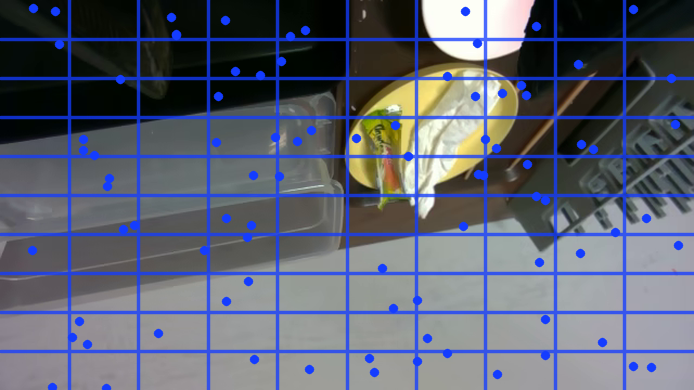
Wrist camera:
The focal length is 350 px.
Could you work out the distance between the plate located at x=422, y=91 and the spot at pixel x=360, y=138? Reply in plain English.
approx 7.7 cm
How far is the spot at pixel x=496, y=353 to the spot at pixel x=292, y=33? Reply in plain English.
Around 55.1 cm.
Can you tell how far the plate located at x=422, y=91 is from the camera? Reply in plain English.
33.3 cm from the camera.
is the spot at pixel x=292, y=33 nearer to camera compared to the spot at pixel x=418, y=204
Yes.
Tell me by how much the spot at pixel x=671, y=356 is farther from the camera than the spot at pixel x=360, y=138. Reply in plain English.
Around 21.4 cm deeper.
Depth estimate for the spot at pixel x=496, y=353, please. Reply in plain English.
Roughly 55.7 cm.
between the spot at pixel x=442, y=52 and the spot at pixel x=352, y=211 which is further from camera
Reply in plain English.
The spot at pixel x=352, y=211 is more distant.
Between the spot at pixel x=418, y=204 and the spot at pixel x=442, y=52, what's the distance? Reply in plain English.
Just about 19.5 cm.
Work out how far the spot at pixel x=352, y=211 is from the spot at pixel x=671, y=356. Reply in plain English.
~58.7 cm
